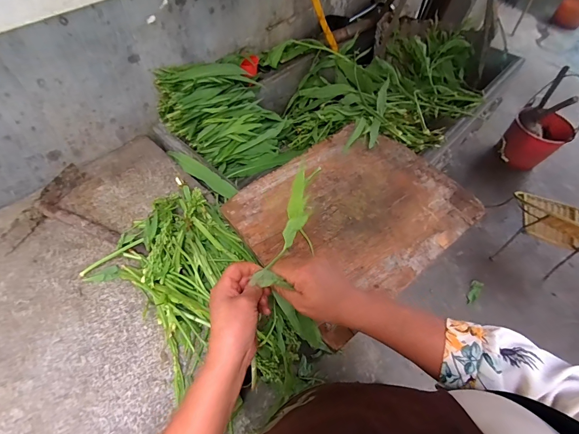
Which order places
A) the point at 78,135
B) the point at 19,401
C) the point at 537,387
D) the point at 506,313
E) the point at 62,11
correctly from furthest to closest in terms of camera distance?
the point at 506,313 > the point at 78,135 > the point at 62,11 > the point at 19,401 > the point at 537,387

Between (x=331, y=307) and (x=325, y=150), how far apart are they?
52.6 centimetres

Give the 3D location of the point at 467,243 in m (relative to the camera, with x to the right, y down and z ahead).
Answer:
(0.914, 0.136, 1.663)

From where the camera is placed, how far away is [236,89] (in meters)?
0.855

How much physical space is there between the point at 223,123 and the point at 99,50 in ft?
0.989

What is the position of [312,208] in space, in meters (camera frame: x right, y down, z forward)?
(0.048, -0.019, 0.693)

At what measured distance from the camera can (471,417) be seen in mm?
225

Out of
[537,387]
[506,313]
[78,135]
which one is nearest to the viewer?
[537,387]

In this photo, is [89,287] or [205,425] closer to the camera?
[205,425]

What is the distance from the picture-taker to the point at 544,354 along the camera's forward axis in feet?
1.052

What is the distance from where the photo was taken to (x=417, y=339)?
329 mm

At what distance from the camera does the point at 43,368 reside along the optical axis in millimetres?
505

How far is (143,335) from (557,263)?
1.953 metres

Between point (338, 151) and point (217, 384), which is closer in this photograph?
point (217, 384)

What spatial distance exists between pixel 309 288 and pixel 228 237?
358mm

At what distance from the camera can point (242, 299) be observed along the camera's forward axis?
1.078 feet

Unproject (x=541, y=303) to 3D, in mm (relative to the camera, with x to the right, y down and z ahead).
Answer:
(1180, 409, 1526)

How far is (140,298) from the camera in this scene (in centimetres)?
59.5

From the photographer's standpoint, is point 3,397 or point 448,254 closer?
point 3,397

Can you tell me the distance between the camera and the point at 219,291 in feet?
1.121

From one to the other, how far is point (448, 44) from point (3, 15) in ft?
4.026

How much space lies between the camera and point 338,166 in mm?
759

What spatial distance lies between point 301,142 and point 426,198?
0.448 meters
